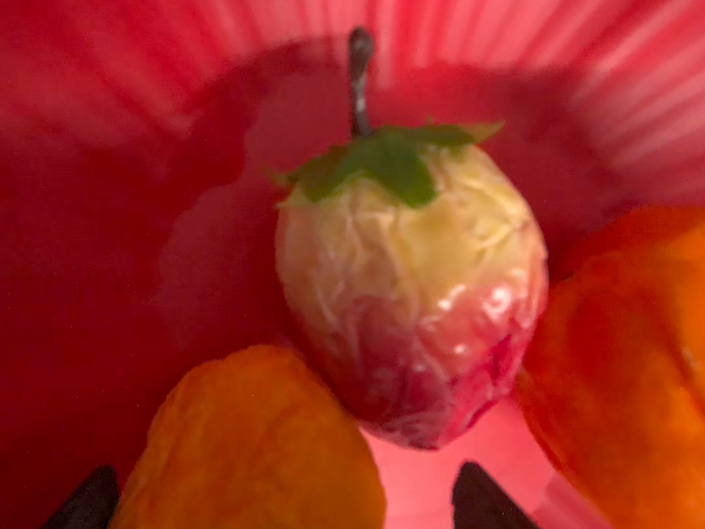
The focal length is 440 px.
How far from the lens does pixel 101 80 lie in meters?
0.074

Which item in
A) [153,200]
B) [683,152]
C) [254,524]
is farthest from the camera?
[683,152]

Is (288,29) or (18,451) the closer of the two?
(18,451)

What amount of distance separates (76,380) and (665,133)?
16.2 cm

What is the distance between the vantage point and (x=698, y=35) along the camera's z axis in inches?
4.85

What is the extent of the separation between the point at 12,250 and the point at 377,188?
6.5 centimetres

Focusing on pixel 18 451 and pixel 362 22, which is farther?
pixel 362 22

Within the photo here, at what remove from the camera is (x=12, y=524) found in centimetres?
7.5

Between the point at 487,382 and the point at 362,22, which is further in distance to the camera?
the point at 362,22

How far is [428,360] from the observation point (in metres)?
0.079

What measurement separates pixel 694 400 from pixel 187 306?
0.099 metres

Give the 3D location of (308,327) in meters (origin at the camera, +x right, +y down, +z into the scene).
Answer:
(-0.009, 0.011, 0.085)

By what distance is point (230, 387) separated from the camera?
0.271 ft

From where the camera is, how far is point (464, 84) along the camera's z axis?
127 millimetres

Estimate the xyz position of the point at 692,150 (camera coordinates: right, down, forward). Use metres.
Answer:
(0.092, -0.030, 0.137)

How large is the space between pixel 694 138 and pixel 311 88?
0.106m

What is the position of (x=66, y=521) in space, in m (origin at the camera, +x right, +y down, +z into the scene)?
(-0.049, 0.041, 0.072)

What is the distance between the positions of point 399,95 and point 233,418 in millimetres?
88

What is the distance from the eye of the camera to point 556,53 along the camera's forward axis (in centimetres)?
12.8

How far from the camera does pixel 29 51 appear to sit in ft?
0.207

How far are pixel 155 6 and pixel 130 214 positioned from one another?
4.0 centimetres

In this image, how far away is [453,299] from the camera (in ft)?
0.253

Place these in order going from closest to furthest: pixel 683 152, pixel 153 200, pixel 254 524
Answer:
pixel 254 524
pixel 153 200
pixel 683 152
